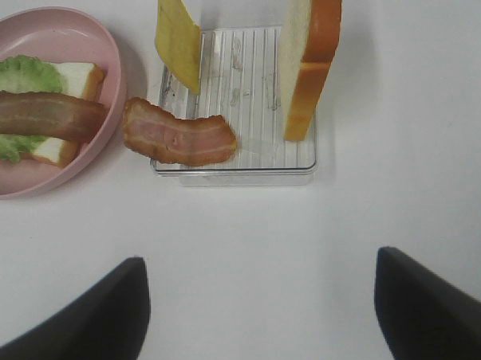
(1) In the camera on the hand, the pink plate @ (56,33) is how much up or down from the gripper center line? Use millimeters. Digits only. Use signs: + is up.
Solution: +61
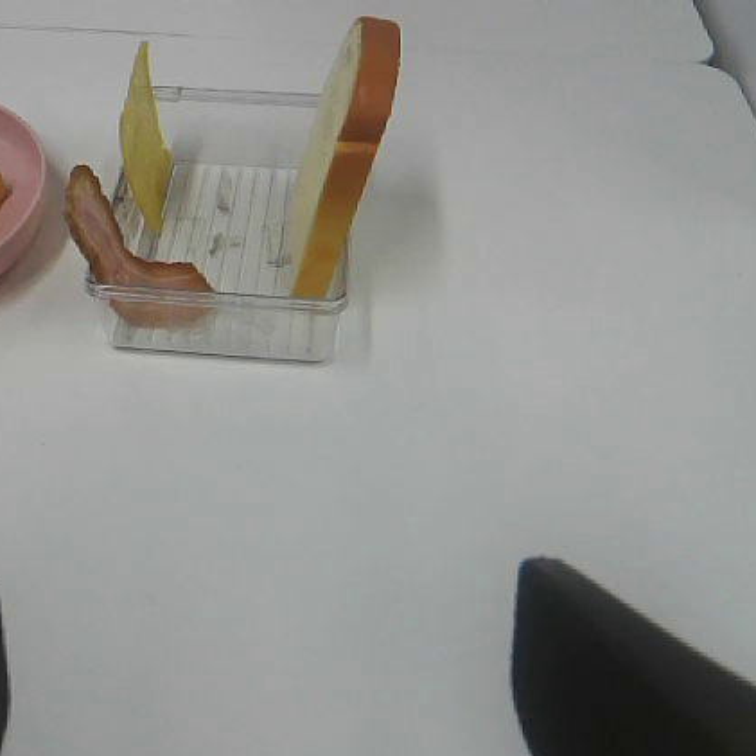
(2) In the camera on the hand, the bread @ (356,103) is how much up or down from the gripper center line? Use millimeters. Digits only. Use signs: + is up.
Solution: +51
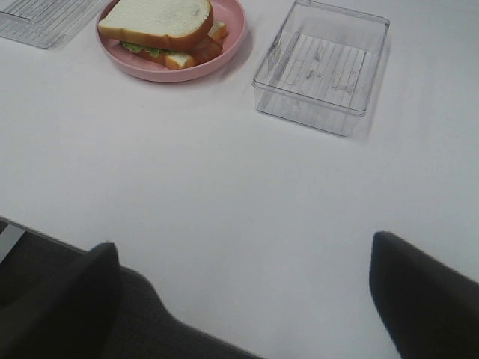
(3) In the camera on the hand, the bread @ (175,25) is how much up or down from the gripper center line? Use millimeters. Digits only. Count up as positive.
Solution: +68
